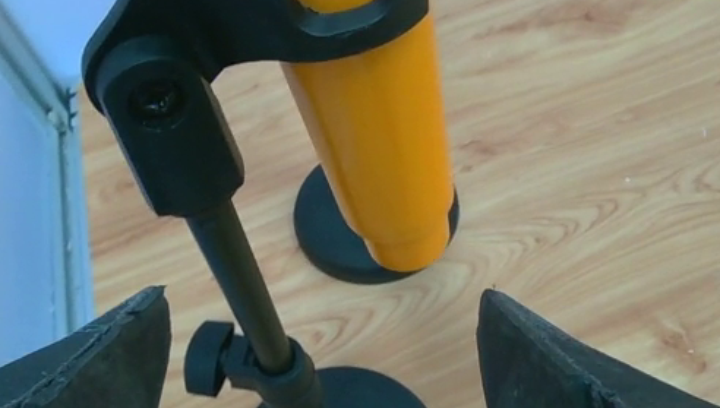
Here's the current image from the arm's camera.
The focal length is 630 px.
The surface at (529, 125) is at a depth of 455 mm.
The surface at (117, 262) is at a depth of 440 mm.
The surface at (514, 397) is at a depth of 119 mm.
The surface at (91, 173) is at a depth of 498 mm.
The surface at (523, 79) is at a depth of 484 mm.
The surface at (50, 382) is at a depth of 86 mm.
